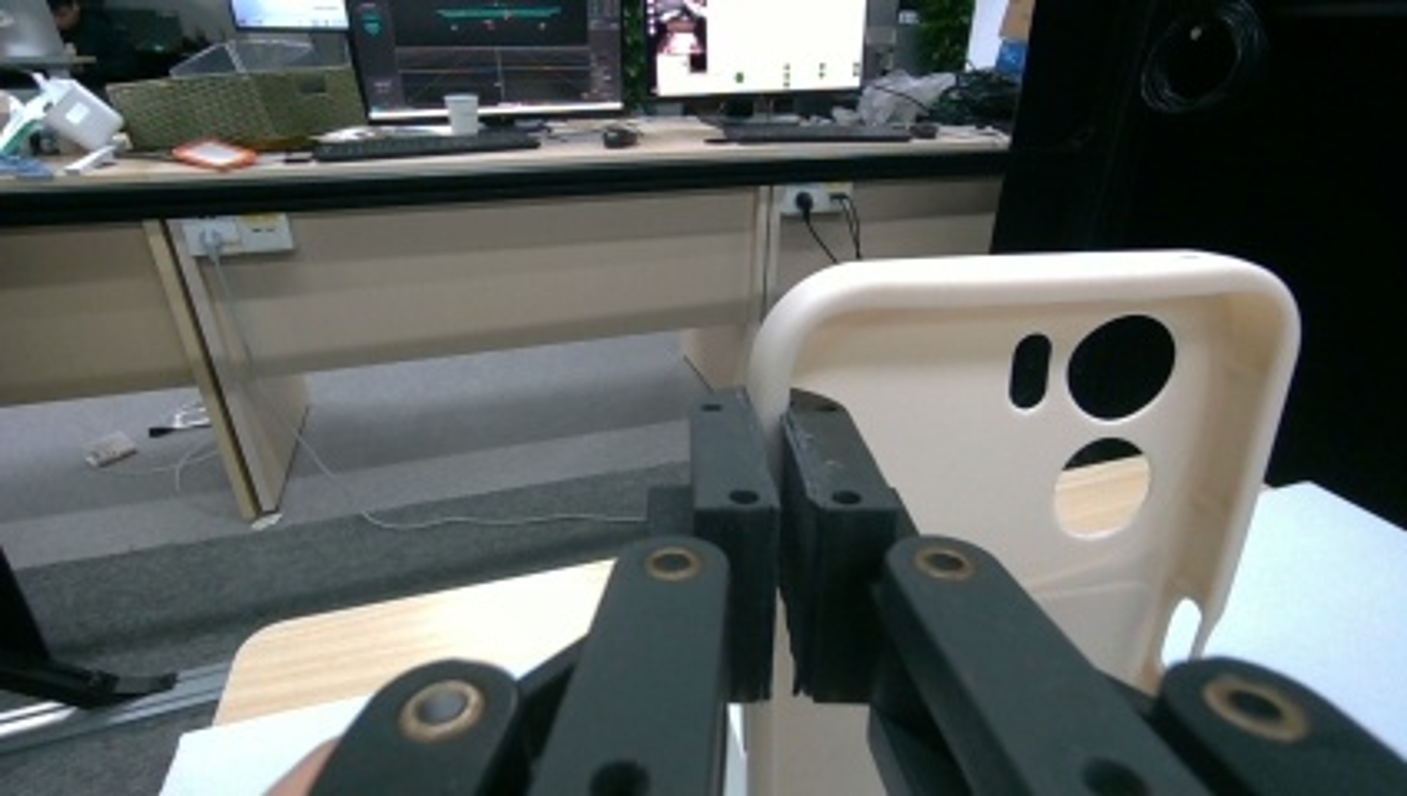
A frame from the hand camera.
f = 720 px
> Please tell me the depth of the woven basket as seen from the camera. [metres] A rough figure will do.
1.3m
> Looking at the woven basket, how wide is it (metres)? A rough figure will do.
0.1m
> Distance between the keyboard located at (406, 144) and the woven basket located at (257, 107) please
[metres] A rough figure will do.
0.3m
